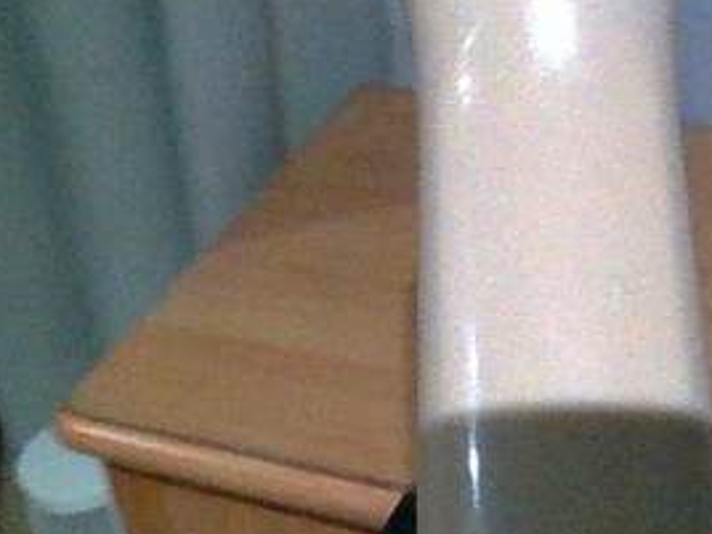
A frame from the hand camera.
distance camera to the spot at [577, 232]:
8.1 centimeters.
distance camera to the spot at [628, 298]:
8.0 centimeters.
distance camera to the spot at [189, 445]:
48.3 centimeters.
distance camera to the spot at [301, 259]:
60.2 centimeters.
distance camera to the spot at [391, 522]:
9.3 centimeters.
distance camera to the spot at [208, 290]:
58.4 centimeters.
